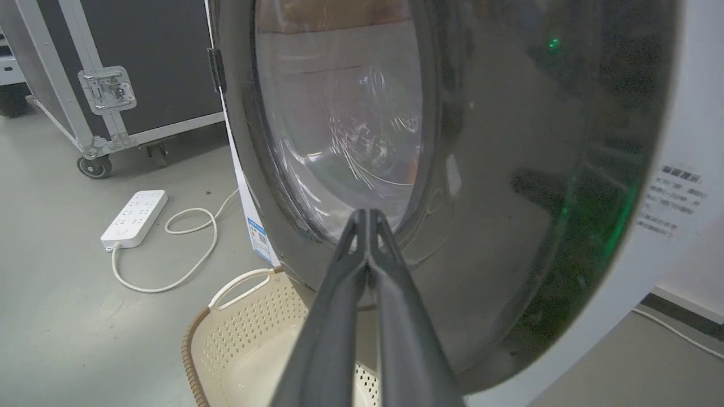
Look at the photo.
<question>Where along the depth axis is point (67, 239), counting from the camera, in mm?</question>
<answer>About 724 millimeters.</answer>
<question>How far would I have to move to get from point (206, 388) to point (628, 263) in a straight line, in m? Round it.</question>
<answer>About 0.49 meters, straight-line.</answer>
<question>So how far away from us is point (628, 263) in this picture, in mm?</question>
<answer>Close to 201 millimeters.</answer>
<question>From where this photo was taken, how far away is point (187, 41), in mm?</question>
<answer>That's 916 millimeters.</answer>
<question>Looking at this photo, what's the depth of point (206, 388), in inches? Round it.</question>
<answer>It's roughly 14 inches from the lens.</answer>
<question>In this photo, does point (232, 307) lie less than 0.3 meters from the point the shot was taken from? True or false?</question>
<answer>False.</answer>
